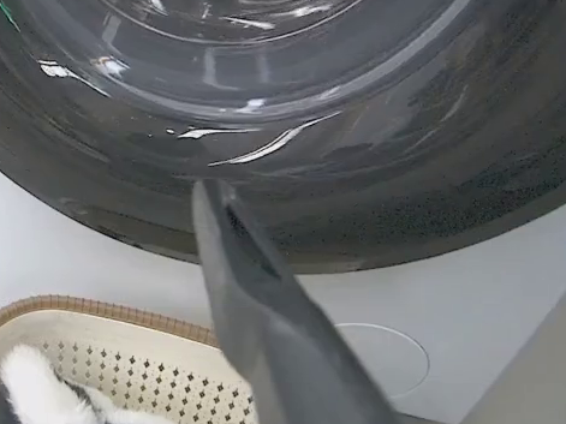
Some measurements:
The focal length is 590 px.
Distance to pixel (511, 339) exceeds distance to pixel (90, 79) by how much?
15.4 cm
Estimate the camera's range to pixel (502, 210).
40.2 cm
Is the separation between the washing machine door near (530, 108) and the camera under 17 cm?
no
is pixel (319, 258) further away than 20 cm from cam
yes
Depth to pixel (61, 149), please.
39.4 cm
